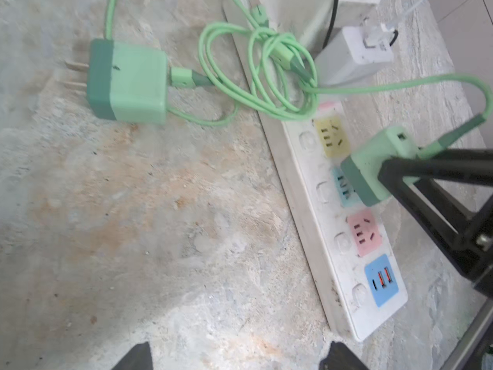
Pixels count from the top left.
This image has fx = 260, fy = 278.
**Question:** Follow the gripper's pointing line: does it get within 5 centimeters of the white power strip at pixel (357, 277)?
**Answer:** no

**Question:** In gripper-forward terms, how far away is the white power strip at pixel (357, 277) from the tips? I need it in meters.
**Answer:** I'd say 0.11 meters.

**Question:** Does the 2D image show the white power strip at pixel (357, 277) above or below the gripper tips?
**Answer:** The white power strip at pixel (357, 277) appears above the gripper tips in the 2D image.

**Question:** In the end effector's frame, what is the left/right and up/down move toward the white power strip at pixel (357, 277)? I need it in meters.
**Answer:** Move the gripper 0.10 meters right and 0.06 meters down.

